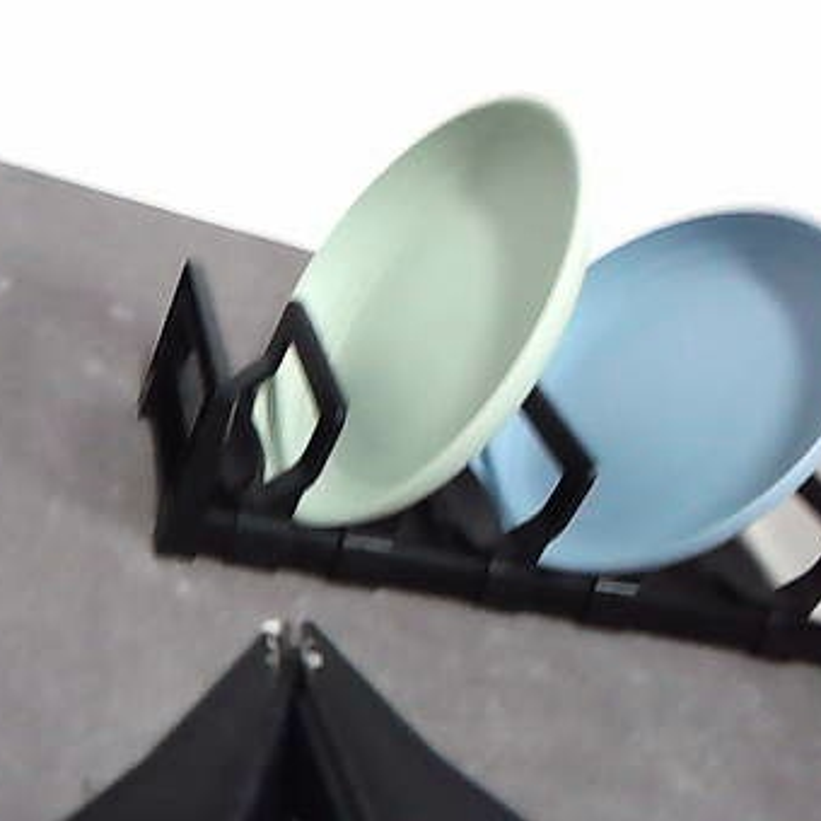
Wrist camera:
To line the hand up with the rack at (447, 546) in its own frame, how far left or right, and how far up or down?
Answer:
Right: 0.069m; down: 0.143m.
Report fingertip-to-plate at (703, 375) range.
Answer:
0.435m.
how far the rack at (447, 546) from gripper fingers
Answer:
0.360m.
